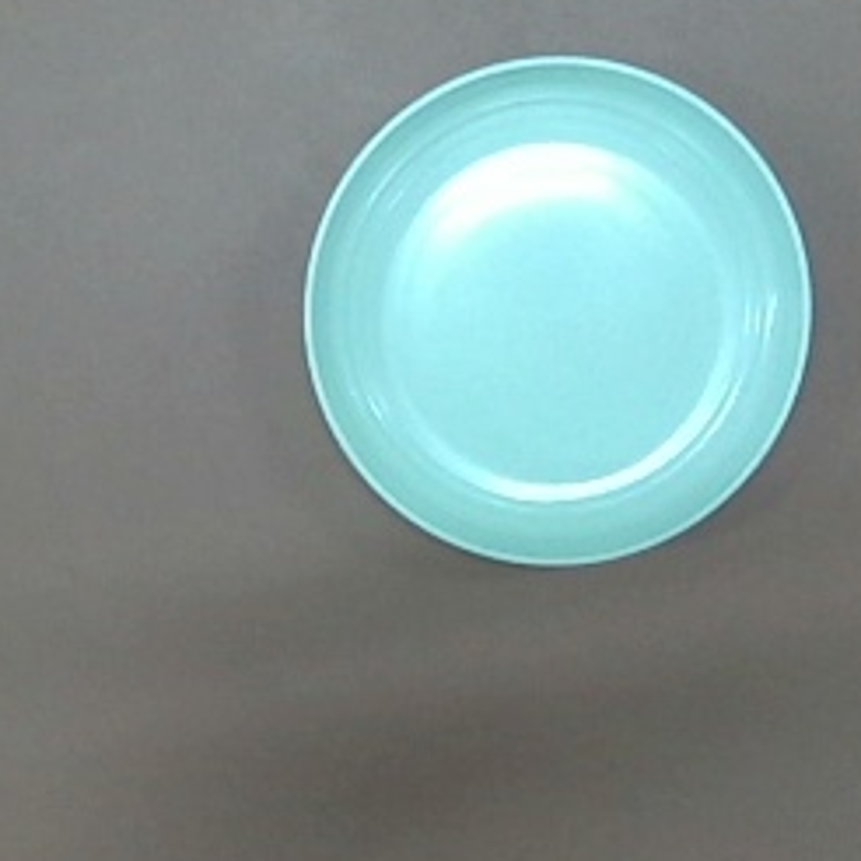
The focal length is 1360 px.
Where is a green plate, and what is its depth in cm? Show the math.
Location: (558, 306)
Edge pixels: (558, 57), (558, 565)
Span in pixels = 565 - 57 = 508 px
Actual span ≈ 19.8 cm
Depth = focal length · actual span / span in pixels = 1360 · 19.8 / 508 = 53.0 cm
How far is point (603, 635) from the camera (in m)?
0.572
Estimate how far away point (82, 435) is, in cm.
56.4
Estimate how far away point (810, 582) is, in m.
0.566
